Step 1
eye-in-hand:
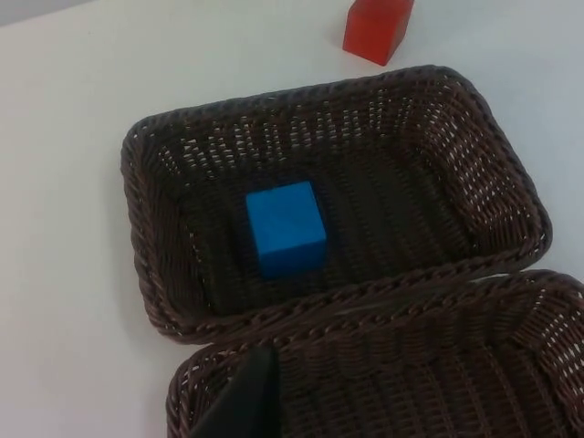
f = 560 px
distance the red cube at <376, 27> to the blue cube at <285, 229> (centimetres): 25.2
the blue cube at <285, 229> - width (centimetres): 5.2
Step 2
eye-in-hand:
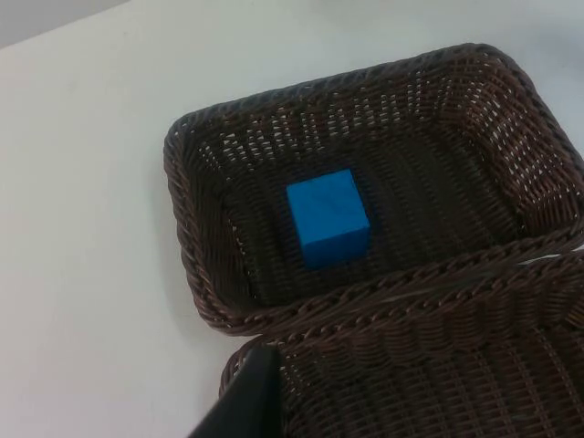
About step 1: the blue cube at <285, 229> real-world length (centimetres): 7.3
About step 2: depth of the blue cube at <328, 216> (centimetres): 39.6
